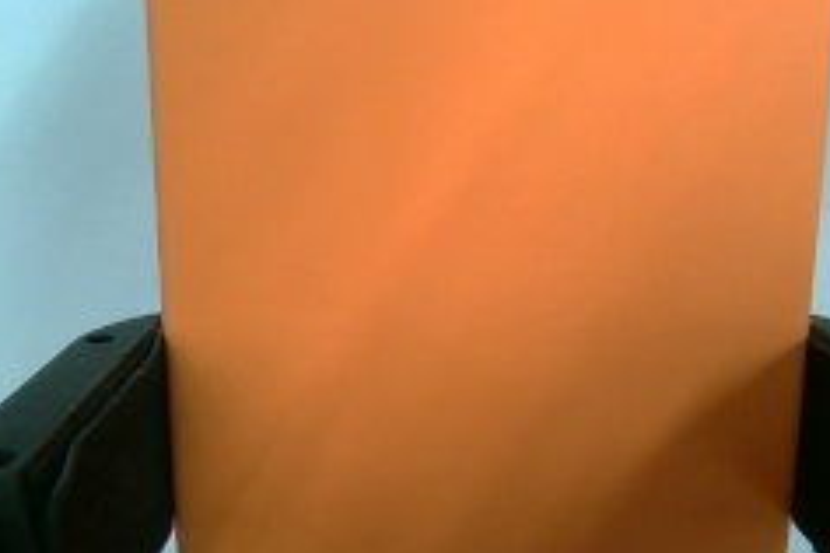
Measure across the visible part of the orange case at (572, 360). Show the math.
Physical size ≈ 6.9 cm
Opposite edges: (169, 360), (800, 360)
Apparent size = 800 − 169 = 631 px
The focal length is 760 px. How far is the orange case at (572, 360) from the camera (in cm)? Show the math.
Distance = focal length × physical size / apparent size = 760 × 6.9 / 631 = 8.3 cm
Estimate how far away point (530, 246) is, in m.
0.081
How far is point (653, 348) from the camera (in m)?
0.083
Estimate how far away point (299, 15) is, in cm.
7.6
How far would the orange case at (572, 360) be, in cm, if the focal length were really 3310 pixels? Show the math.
Distance = focal length × physical size / apparent size = 3310 × 6.9 / 631 = 36.2 cm
